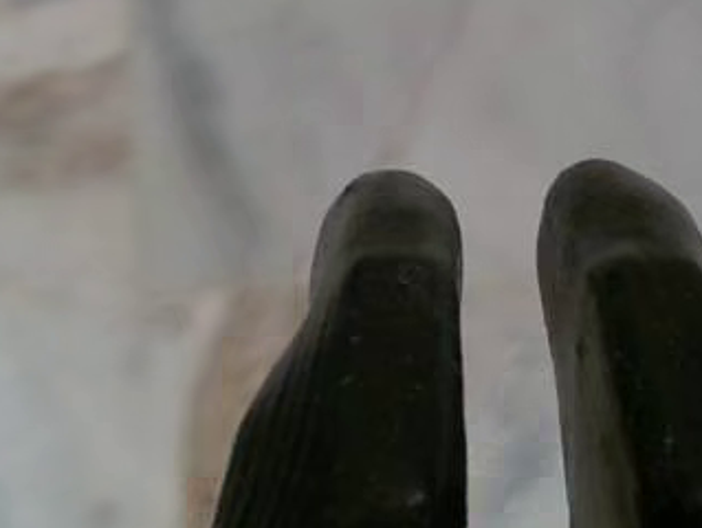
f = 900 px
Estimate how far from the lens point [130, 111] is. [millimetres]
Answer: 893 mm.
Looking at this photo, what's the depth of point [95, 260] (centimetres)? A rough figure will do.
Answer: 90 cm.
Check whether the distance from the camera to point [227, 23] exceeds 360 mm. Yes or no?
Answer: Yes.
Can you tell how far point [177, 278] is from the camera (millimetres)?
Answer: 857 mm.
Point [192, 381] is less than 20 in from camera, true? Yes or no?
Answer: No.
